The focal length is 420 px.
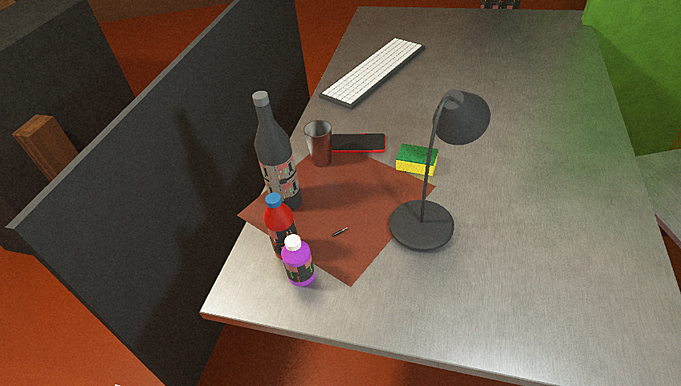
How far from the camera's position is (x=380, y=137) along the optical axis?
116.4cm

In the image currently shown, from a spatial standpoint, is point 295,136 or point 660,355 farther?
point 295,136

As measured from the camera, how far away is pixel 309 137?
1036mm

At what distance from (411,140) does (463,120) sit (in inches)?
14.16

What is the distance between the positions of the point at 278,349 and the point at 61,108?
1.346 metres

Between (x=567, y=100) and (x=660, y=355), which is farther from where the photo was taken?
(x=567, y=100)

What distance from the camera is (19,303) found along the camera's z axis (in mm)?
1743

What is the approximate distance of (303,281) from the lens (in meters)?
0.854

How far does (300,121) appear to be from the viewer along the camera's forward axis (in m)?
1.266

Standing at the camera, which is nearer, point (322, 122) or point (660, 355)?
point (660, 355)

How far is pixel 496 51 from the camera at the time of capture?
57.06 inches

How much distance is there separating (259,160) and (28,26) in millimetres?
1403

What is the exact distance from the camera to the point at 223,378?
1.456m

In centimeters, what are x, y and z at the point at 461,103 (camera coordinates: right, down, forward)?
(22.2, -16.4, 77.8)

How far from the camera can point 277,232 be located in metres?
0.844

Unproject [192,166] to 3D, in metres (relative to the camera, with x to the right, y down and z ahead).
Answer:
(-0.443, -0.080, 1.268)

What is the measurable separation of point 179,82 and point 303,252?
657 millimetres
